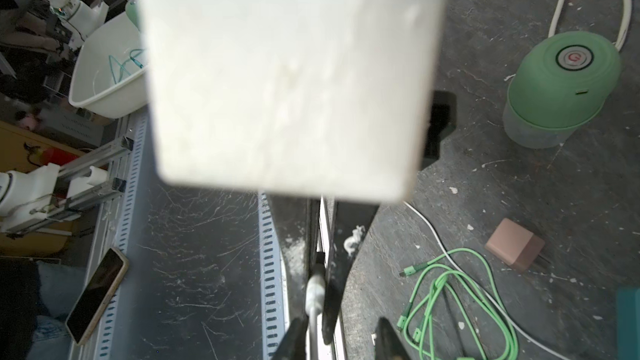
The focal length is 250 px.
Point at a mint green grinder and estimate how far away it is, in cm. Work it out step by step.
Pixel: (567, 76)
Edge pixels: (520, 65), (597, 113)
Span in pixels = √((597 - 520)² + (113 - 65)²) = 91 px
Real span ≈ 9.0 cm
Depth = focal length · real span / span in pixels = 250 · 9.0 / 91 = 24.7 cm
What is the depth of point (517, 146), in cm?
34.7
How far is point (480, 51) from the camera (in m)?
0.408
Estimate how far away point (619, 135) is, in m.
0.312
